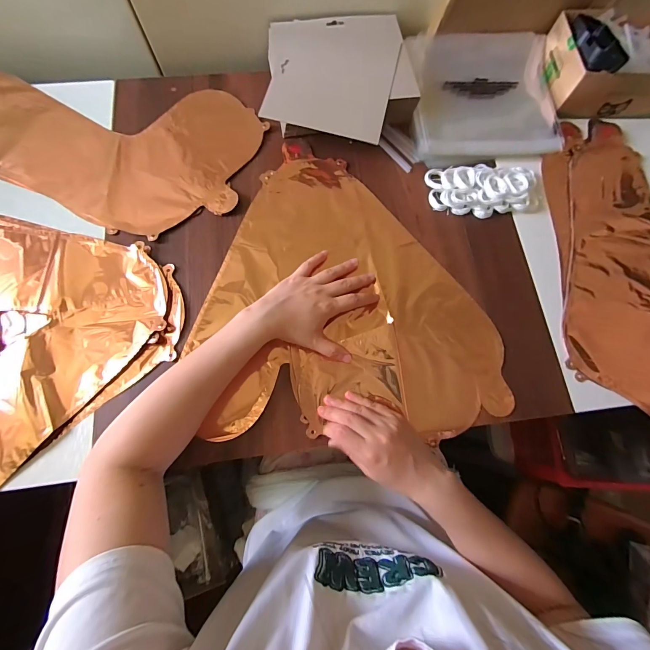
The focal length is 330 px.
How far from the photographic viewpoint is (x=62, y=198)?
17.49 inches

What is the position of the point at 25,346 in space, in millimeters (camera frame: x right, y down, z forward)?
(-353, 25, 385)

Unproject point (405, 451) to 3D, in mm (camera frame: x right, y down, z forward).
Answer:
(82, 129, 333)

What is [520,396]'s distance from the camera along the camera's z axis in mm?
394

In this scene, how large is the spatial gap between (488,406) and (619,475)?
0.512 meters

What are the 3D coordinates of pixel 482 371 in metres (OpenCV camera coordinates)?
(0.192, 0.057, 0.399)

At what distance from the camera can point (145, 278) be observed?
408 mm

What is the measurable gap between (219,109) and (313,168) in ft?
0.583

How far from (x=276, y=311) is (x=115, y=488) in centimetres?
22.0

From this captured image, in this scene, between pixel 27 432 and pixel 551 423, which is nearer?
pixel 27 432

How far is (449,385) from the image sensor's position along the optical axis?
0.396 metres

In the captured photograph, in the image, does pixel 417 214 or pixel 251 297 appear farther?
pixel 417 214

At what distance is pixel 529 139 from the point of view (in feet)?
1.614

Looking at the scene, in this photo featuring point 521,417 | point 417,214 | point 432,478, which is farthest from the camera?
point 417,214

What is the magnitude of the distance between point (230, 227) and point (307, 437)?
29.2 cm

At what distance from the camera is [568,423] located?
2.433 ft

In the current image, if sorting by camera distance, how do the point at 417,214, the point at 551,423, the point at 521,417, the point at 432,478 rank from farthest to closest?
the point at 551,423 > the point at 417,214 > the point at 521,417 > the point at 432,478

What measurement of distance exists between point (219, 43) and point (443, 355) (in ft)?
2.227

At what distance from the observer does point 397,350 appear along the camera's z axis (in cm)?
39.7

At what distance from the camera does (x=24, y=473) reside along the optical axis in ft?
1.149

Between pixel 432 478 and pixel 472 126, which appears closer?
pixel 432 478

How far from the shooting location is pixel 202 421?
1.187 ft

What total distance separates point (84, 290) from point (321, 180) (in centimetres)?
33.9
